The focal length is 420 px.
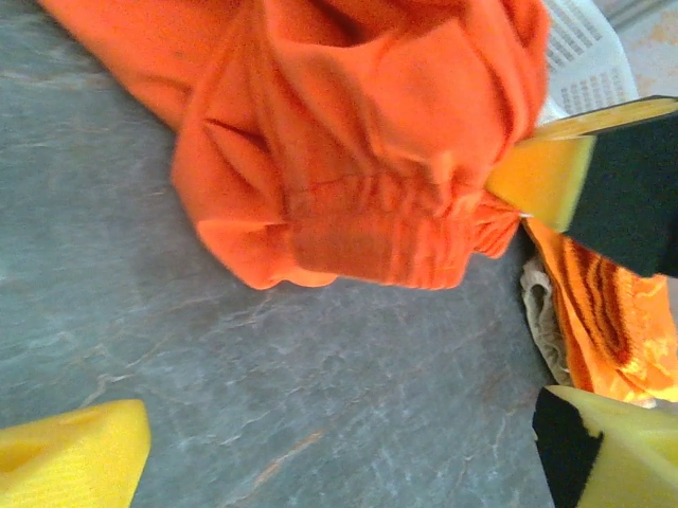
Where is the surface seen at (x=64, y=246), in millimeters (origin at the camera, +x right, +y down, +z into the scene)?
(-135, -4, 207)

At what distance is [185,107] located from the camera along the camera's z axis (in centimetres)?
23.1

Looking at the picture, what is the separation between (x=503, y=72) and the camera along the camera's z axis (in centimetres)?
13.4

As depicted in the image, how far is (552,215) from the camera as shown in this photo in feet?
0.487

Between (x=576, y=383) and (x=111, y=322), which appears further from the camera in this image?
(x=576, y=383)

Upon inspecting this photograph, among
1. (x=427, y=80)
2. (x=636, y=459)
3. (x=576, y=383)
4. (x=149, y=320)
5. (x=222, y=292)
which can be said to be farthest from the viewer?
(x=576, y=383)

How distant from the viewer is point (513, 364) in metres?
0.429

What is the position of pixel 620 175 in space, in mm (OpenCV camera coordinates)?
(95, -26, 136)

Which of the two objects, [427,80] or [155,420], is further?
[155,420]

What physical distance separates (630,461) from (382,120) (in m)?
0.110

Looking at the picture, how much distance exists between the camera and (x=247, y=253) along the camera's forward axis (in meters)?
0.243

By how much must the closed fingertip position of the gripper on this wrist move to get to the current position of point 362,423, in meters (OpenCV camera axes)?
(0.019, 0.085, 0.200)

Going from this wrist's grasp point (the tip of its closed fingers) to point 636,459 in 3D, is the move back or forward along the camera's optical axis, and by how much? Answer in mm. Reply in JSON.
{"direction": "back", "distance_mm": 31}

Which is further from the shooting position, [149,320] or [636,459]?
[149,320]

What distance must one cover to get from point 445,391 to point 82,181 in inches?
12.14

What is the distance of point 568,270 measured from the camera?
0.451 meters

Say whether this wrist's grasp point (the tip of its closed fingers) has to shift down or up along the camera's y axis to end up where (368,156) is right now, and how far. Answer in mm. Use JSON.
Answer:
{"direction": "up", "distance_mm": 71}

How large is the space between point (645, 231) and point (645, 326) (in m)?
0.387

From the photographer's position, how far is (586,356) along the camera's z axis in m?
0.404

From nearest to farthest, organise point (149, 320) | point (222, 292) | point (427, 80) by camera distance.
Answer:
point (427, 80) < point (149, 320) < point (222, 292)

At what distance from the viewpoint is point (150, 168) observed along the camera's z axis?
24.3cm

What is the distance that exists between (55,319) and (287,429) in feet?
0.469

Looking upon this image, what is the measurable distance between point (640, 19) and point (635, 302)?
51.9 cm

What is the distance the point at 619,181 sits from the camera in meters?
0.137

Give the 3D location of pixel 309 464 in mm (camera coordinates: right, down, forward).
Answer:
(-15, 132, 261)

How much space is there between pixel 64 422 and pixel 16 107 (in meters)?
0.199

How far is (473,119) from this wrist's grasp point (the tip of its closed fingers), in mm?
100
